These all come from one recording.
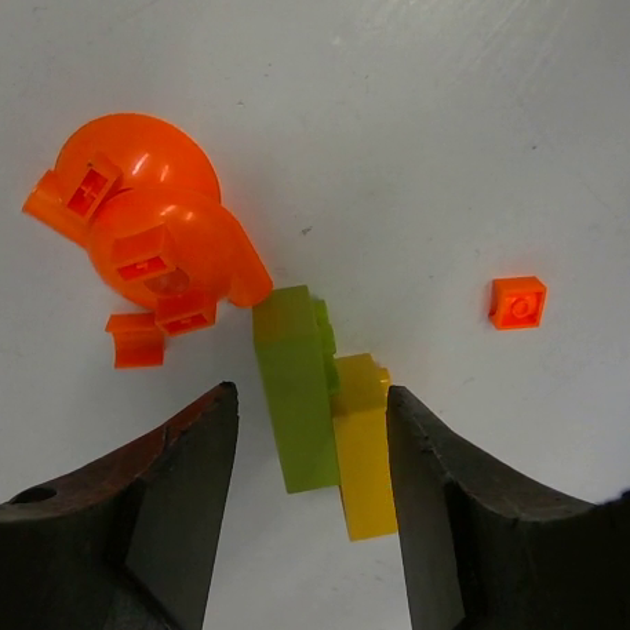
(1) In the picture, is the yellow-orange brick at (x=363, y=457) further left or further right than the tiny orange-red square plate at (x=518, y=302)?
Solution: Left
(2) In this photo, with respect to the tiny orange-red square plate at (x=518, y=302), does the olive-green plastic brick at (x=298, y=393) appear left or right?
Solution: Left
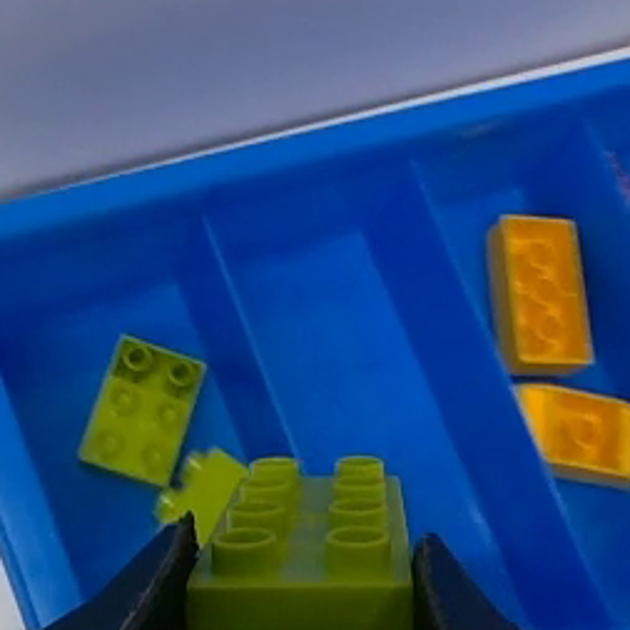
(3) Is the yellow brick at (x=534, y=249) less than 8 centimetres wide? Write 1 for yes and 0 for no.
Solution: 1
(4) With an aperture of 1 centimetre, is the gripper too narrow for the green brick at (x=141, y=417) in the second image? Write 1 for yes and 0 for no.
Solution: 1
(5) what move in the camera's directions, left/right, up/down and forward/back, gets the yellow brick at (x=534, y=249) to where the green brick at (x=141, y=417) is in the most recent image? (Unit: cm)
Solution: Left by 15.1 centimetres, down by 7.1 centimetres and back by 7.0 centimetres
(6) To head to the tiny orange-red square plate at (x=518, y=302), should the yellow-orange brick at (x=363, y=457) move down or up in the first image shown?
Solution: Up
